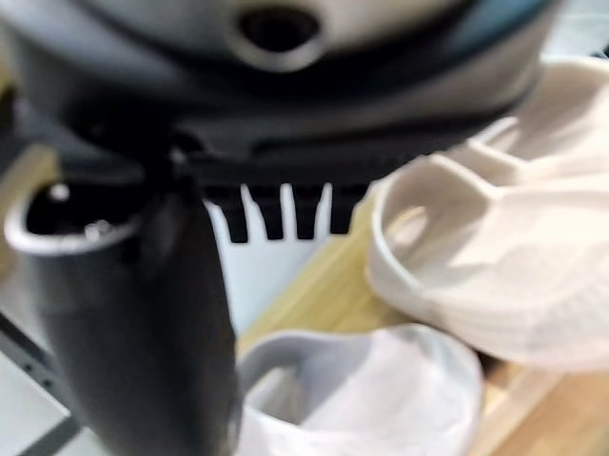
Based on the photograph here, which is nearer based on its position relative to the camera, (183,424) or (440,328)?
(183,424)

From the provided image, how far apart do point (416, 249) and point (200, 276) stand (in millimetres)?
162

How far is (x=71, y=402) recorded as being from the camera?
70mm

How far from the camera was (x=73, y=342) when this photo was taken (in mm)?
59

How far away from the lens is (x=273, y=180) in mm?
68

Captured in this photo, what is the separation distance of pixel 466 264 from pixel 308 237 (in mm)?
95

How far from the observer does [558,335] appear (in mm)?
120

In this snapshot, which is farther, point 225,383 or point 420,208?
point 420,208

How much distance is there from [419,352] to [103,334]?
0.599ft

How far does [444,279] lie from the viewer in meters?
0.17

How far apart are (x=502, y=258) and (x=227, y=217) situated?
0.14 m

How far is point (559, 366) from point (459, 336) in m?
0.05

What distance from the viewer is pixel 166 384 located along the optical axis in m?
0.07

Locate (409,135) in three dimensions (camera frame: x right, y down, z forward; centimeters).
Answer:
(2.0, -1.9, 5.3)

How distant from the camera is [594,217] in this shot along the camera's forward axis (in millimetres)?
124

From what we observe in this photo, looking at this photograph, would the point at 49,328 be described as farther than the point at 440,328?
No

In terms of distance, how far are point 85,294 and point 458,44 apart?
0.07 meters

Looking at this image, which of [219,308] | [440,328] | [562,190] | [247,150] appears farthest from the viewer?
[440,328]

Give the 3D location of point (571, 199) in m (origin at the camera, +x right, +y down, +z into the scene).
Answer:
(0.125, -0.018, 0.132)

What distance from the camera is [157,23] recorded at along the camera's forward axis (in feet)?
0.12

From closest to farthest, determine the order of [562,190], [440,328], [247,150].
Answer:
[247,150] < [562,190] < [440,328]

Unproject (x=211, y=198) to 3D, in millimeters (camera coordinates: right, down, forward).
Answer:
(-31, -14, 98)

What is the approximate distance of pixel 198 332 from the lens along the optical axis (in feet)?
0.24
